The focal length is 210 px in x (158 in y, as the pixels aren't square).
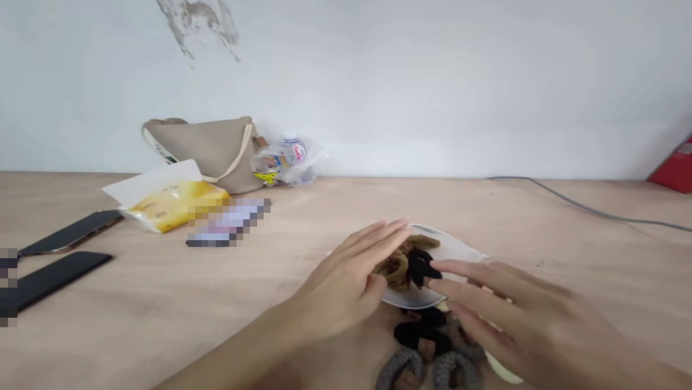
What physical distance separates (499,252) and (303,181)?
1.572ft

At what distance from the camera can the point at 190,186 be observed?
1.588ft

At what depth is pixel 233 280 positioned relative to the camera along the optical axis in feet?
1.03

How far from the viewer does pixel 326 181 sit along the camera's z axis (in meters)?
0.60

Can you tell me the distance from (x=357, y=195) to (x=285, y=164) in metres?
0.22

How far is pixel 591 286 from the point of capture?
225mm

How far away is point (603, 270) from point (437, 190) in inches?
11.66

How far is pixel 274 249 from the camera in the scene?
1.167ft

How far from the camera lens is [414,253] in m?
0.22

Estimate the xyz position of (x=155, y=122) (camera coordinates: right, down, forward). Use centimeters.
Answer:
(-42.4, -21.9, 52.0)

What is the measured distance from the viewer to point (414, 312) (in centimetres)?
22.1

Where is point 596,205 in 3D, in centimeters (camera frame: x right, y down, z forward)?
(54.6, 3.1, 40.4)

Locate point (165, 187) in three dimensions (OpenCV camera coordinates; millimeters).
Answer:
(-361, -20, 469)

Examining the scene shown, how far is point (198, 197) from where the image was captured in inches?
18.43

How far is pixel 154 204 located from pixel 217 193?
10.2 cm

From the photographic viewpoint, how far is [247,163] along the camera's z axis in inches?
20.82
